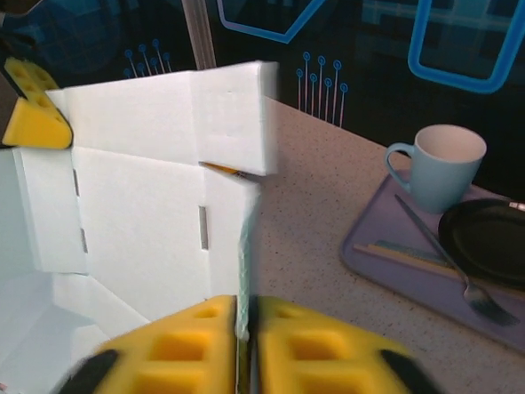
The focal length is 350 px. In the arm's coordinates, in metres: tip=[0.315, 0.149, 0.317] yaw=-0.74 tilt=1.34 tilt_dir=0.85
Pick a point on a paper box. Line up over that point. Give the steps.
Paper box: pixel (95, 238)
Going straight down, the gripper lands: below the image
Offset right in the image ≈ -0.115 m
Offset up in the image ≈ 0.112 m
Image right, in the arm's axes = (cos(yaw), sin(yaw)) = (cos(-0.74), sin(-0.74)) = (0.738, -0.674)
Image up, in the arm's axes = (-sin(yaw), cos(yaw)) = (0.674, 0.738)
Move = offset right × image right + offset up × image up = -0.115 × (0.738, -0.674) + 0.112 × (0.674, 0.738) = (-0.009, 0.160) m
Goal = tip + move = (0.315, 0.149) + (-0.009, 0.160) = (0.306, 0.309) m
Distance to move = √((-0.009)² + 0.160²) = 0.160 m
Already lined up (within 0.02 m)? 0.160 ≥ 0.02, so no
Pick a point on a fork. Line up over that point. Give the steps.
Fork: pixel (476, 296)
Going straight down, the gripper lands: below the image
Offset right in the image ≈ 0.235 m
Offset up in the image ≈ 0.171 m
Image right, in the arm's axes = (cos(yaw), sin(yaw)) = (cos(-0.74), sin(-0.74)) = (0.738, -0.674)
Image up, in the arm's axes = (-sin(yaw), cos(yaw)) = (0.674, 0.738)
Move = offset right × image right + offset up × image up = 0.235 × (0.738, -0.674) + 0.171 × (0.674, 0.738) = (0.289, -0.032) m
Goal = tip + move = (0.315, 0.149) + (0.289, -0.032) = (0.604, 0.117) m
Distance to move = √(0.289² + (-0.032)²) = 0.291 m
Already lined up (within 0.02 m)? 0.291 ≥ 0.02, so no
